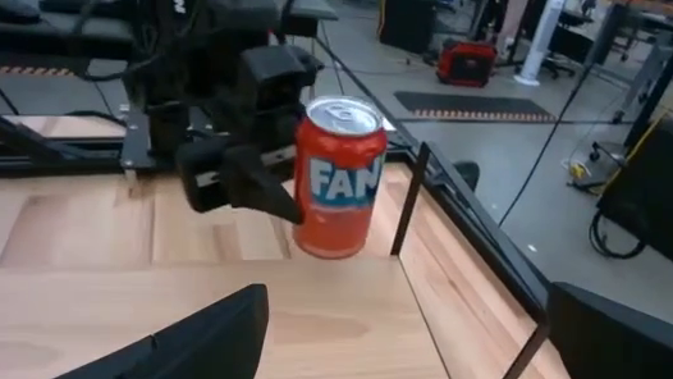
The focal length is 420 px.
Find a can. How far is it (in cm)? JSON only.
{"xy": [340, 132], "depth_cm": 27.0}
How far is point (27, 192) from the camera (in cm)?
49.8
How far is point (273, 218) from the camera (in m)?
0.538
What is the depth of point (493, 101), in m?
3.753
